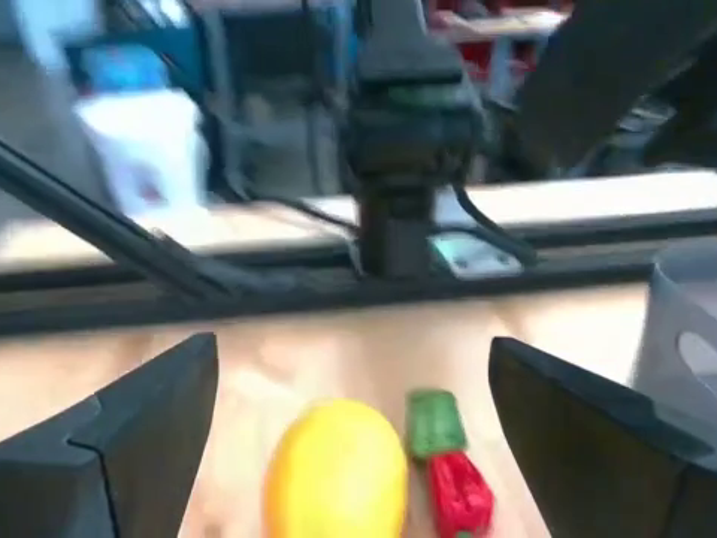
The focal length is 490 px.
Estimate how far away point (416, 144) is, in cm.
28.0
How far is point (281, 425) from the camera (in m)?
0.259
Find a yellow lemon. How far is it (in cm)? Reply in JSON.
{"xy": [333, 492], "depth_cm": 16.5}
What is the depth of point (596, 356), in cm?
29.0
